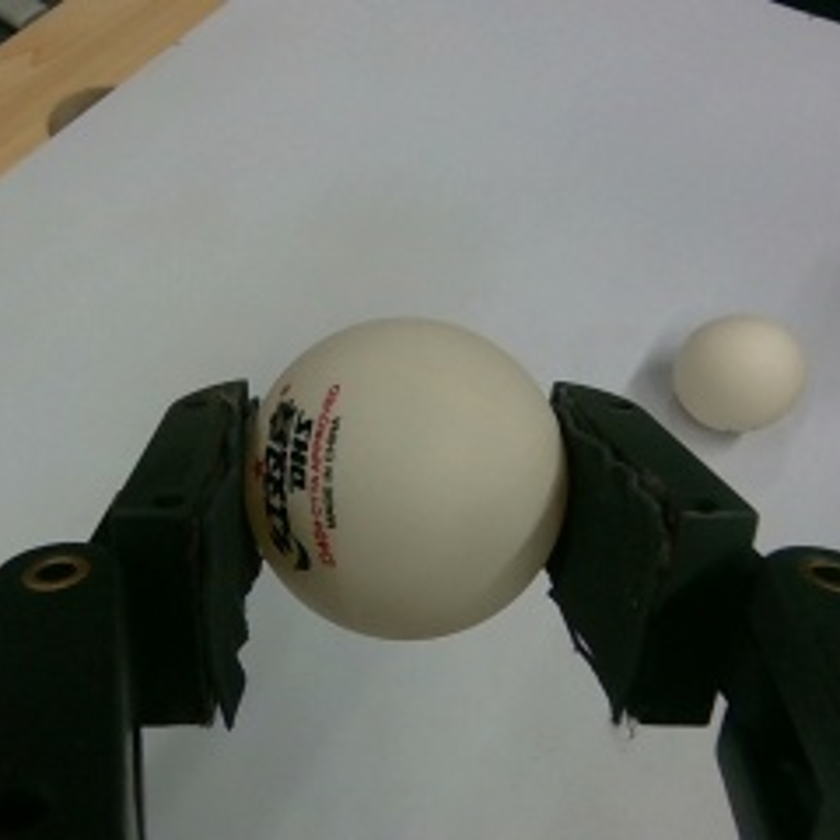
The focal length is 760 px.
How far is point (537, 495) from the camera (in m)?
0.086
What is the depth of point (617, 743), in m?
0.220
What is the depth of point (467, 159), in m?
0.336
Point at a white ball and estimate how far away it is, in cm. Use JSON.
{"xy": [740, 365], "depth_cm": 24.1}
